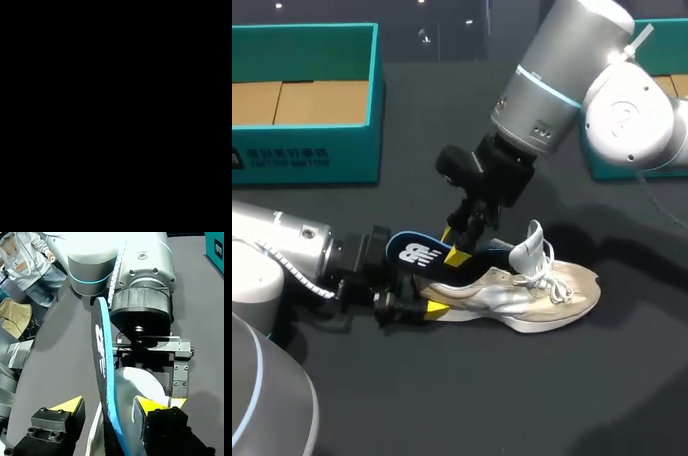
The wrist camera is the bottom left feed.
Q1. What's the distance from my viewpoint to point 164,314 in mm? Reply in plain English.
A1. The estimated depth of point 164,314 from the camera is 127 mm.

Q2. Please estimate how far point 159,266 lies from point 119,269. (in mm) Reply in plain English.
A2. A string stretched from point 159,266 to point 119,269 would measure 71 mm.

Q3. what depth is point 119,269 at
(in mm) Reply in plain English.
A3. The distance from the camera to point 119,269 is 216 mm.

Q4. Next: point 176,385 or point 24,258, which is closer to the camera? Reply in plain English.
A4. Point 176,385 and point 24,258 differ in depth, and the closer of them is point 176,385.

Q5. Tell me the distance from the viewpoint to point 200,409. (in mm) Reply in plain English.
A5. The estimated depth of point 200,409 from the camera is 170 mm.

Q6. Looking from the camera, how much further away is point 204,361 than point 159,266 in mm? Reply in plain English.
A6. Along the depth axis, point 204,361 lies beyond point 159,266 by 33 mm.

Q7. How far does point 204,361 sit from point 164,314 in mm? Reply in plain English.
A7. The real-world distance between point 164,314 and point 204,361 is approximately 148 mm.

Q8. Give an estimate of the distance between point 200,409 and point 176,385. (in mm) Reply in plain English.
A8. From point 200,409 to point 176,385 it is 72 mm.

